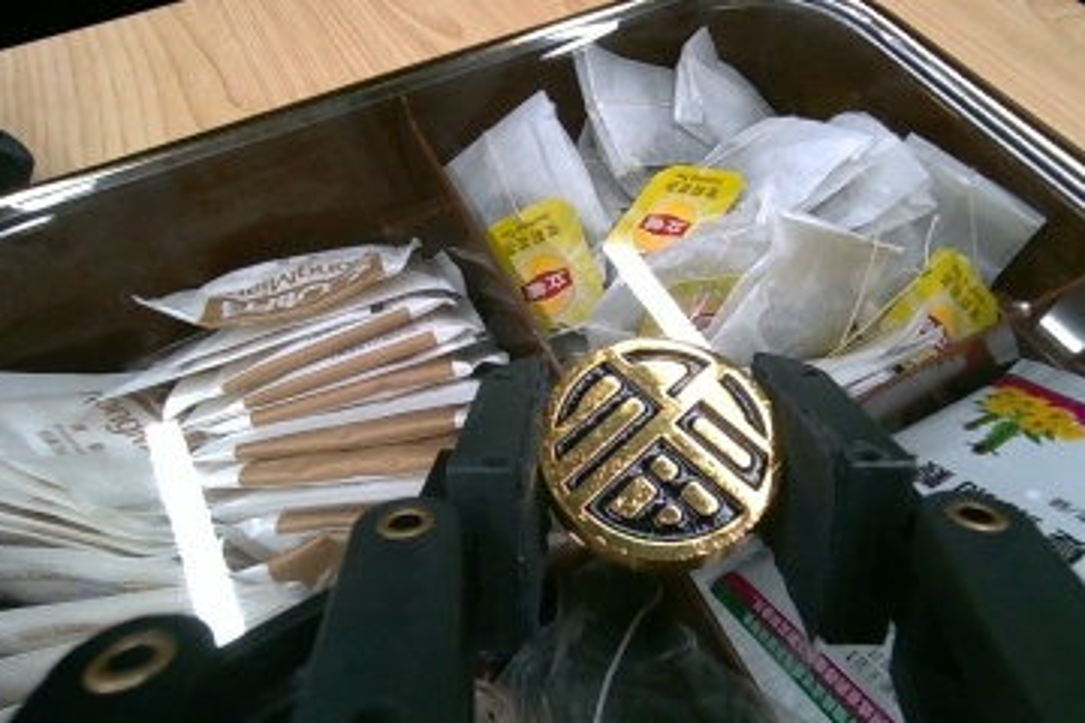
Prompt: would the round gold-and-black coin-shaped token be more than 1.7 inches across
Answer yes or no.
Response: no

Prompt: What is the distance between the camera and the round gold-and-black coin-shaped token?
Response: around 3.1 inches

